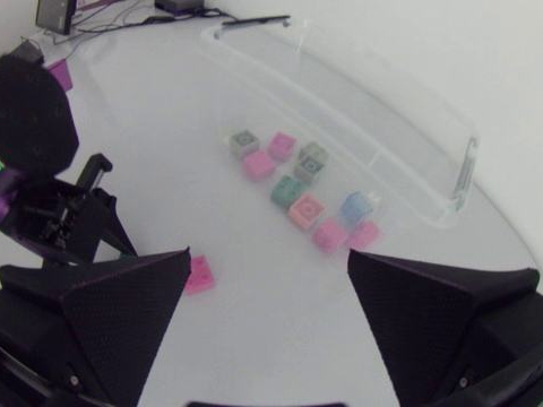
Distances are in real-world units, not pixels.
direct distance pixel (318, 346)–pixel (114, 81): 59.2 centimeters.
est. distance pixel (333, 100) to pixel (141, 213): 30.0 centimeters.
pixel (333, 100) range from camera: 34.0 centimeters.
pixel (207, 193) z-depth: 32.1 centimeters.
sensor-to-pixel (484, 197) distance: 42.7 centimeters.
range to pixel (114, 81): 43.0 centimeters.
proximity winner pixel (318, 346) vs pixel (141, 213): Pixel (318, 346).
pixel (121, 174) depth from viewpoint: 31.3 centimeters.
